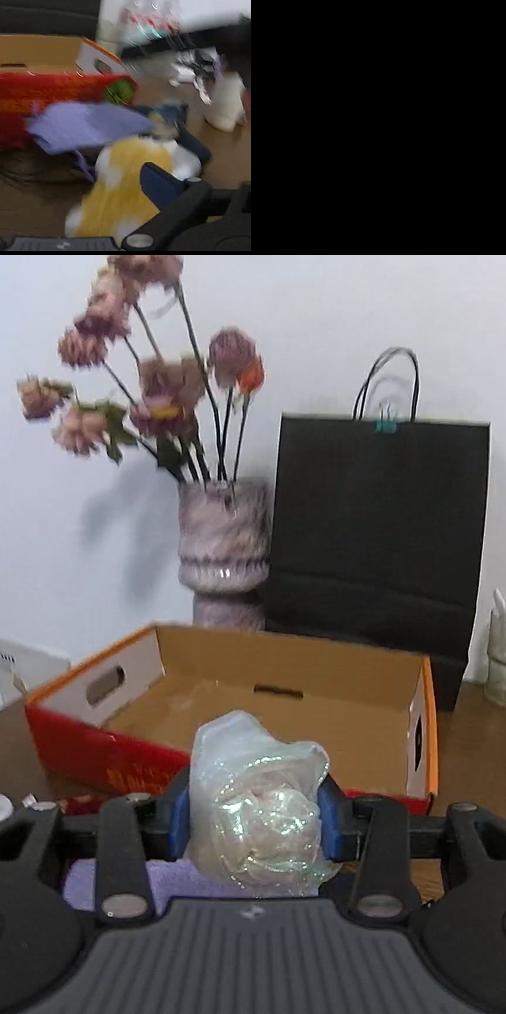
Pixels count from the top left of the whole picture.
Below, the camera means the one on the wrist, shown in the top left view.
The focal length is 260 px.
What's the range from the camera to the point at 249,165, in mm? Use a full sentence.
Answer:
The point at 249,165 sits 381 mm from the camera.
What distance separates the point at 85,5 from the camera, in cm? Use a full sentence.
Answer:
Looking through the camera, the point at 85,5 is about 56.3 cm away.
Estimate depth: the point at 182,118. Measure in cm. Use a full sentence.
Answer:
The estimated depth of the point at 182,118 from the camera is 33.8 cm.
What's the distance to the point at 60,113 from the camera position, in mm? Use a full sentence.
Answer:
The estimated depth of the point at 60,113 from the camera is 298 mm.
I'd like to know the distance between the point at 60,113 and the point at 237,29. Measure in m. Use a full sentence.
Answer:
Measured in 3D, the distance from the point at 60,113 to the point at 237,29 is 0.212 m.
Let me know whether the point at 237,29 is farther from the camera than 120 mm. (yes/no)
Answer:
Yes
